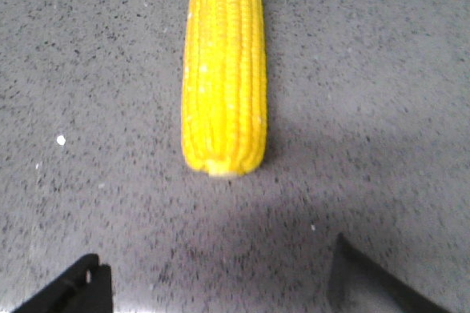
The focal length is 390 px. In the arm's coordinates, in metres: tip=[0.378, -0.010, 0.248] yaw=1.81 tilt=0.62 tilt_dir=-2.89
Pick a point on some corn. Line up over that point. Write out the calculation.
Corn: at (223, 78)
Where the gripper would land: (223, 278)
Error right in the picture ~ 0.003 m
Error up in the picture ~ 0.111 m
Picture right, in the arm's axes = (cos(yaw), sin(yaw)) = (cos(1.81), sin(1.81)) = (-0.237, 0.972)
Picture up, in the arm's axes = (-sin(yaw), cos(yaw)) = (-0.972, -0.237)
Move = error right * picture right + error up * picture up = 0.003 * (-0.237, 0.972) + 0.111 * (-0.972, -0.237) = (-0.109, -0.023) m
Target = tip + move = (0.378, -0.010) + (-0.109, -0.023) = (0.269, -0.033) m
Distance to move = sqrt((-0.109)**2 + (-0.023)**2) = 0.111 m
Lined up before moving (within 0.02 m)? 0.111 >= 0.02, so no
